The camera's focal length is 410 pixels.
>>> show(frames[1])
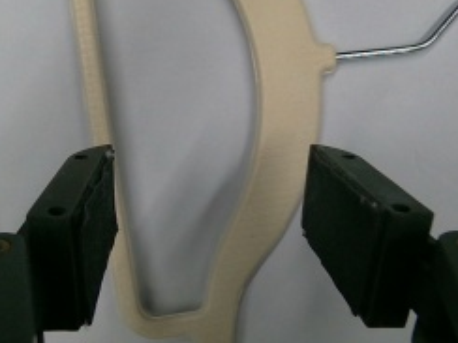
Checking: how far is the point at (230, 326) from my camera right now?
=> 5.0 inches
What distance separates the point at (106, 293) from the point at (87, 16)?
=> 3.5 inches
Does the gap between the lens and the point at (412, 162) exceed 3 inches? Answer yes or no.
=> yes
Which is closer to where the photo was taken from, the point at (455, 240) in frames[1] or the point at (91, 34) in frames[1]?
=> the point at (455, 240) in frames[1]
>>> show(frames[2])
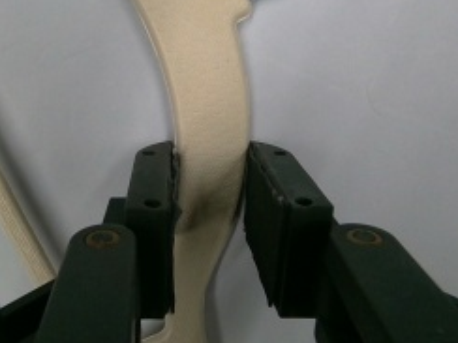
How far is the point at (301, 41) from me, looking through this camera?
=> 3.5 inches
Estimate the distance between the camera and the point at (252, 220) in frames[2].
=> 3.6 inches
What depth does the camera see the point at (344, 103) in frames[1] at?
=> 5.1 inches
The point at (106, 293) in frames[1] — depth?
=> 5.0 inches
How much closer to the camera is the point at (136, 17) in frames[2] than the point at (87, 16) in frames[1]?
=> 1.6 inches
